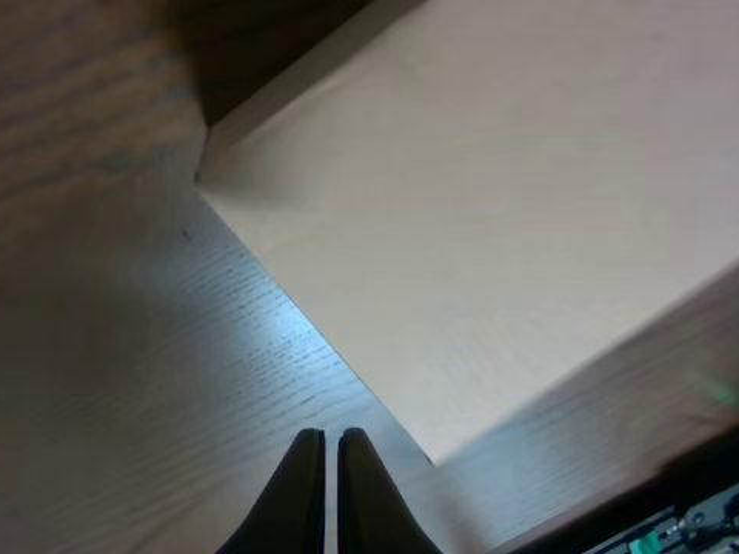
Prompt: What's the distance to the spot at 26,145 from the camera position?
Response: 0.198m

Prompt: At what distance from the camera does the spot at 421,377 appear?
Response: 0.169m

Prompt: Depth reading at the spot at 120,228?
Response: 0.222m

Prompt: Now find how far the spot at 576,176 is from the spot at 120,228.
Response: 0.189m

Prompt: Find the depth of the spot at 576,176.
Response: 0.154m

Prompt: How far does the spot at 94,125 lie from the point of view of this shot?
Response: 0.203m

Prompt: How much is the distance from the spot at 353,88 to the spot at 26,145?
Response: 0.157m

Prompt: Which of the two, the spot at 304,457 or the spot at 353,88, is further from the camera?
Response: the spot at 353,88

